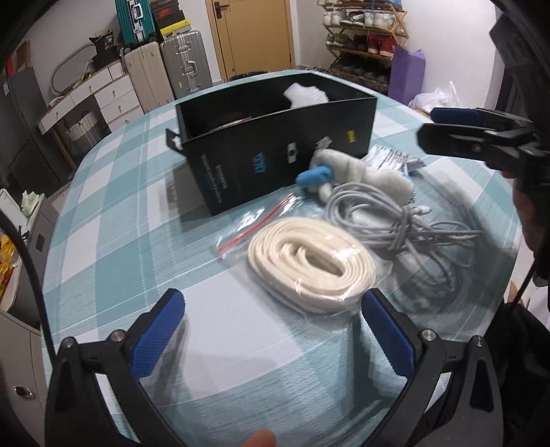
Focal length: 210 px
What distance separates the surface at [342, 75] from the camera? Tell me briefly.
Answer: Estimated at 139.5 cm.
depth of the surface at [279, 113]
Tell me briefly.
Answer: 13.3 cm.
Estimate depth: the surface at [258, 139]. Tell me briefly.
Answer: Somewhere near 14.3 cm.
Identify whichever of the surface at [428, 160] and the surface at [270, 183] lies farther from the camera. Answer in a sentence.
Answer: The surface at [428, 160] is further.
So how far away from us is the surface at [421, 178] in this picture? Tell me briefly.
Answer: Roughly 18.8 cm.
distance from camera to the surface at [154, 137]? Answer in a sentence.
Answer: That's 31.0 cm.
